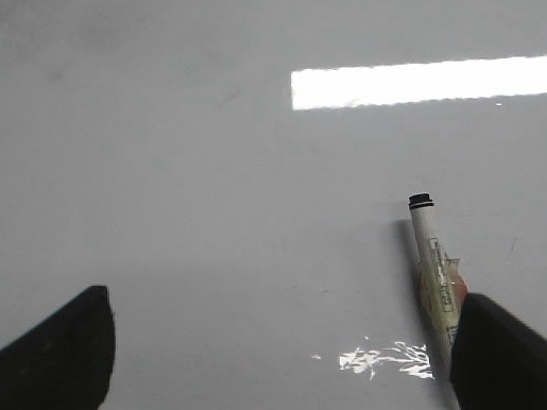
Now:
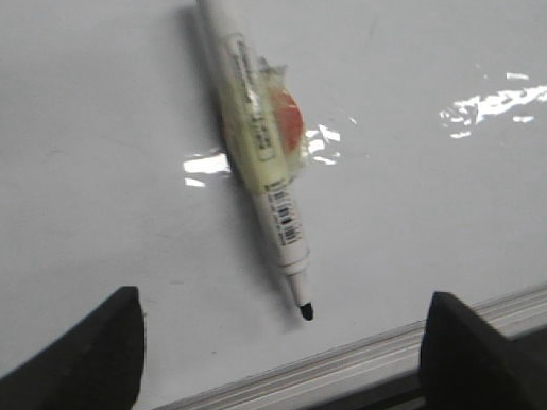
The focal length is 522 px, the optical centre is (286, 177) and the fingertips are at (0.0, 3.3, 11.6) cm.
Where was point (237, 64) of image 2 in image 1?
[434, 254]
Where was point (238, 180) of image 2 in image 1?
[426, 325]
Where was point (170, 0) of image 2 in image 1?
[392, 216]
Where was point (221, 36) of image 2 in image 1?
[425, 238]
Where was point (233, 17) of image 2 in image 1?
[432, 229]
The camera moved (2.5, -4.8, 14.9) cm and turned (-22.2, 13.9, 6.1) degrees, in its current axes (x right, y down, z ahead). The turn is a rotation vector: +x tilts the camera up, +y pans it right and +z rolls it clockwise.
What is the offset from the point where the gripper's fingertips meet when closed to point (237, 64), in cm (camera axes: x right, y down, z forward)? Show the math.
Match in image 1: (434, 254)
Lens distortion: small
Corrected for the turn = (434, 254) rotated by (22.2, -13.9, -6.1) degrees = (300, 40)
Disparity in x = 300 − 237 = 63 px
Pixels from centre = 300 − 286 = 14 px
Depth = (focal length × move right − pixels from centre × move ahead) ÷ disparity = (522 × 2.5 − 14 × 14.9) ÷ 63 = (1305 − 208.6) ÷ 63 = 1096.4 ÷ 63 = 17.4 cm
Right of the camera = (x − centre x) × depth ÷ focal length = (237 − 286) × 17.4 ÷ 522 = -1.6 cm
Down from the camera = (y − centre y) × depth ÷ focal length = (64 − 177) × 17.4 ÷ 522 = -3.8 cm
Offset = (right, down, depth) − fingertips = (-1.6, -3.8, 17.4) − (0.0, 3.3, 11.6) = (-1.6, -7.1, 5.8) cm
Is that point where the fingertips would close? no
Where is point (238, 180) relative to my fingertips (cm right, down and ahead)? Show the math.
Match in image 1: (426, 325)
Lens distortion: small
Corrected for the turn = (426, 325) rotated by (22.2, -13.9, -6.1) degrees = (296, 109)
Disparity in y = 109 − 180 = -71 px
Pixels from centre = 109 − 177 = -68 px
Depth = (focal length × move down − pixels from centre × move ahead) ÷ disparity = (522 × (-4.8) − (-68) × 14.9) ÷ (-71) = (-2505.6 − (-1013.2)) ÷ (-71) = -1492.4 ÷ (-71) = 21.0 cm
Right of the camera = (x − centre x) × depth ÷ focal length = (238 − 286) × 21.0 ÷ 522 = -1.9 cm
Down from the camera = (y − centre y) × depth ÷ focal length = (180 − 177) × 21.0 ÷ 522 = 0.1 cm
Offset = (right, down, depth) − fingertips = (-1.9, 0.1, 21.0) − (0.0, 3.3, 11.6) = (-1.9, -3.2, 9.4) cm
Is that point where the fingertips would close? no
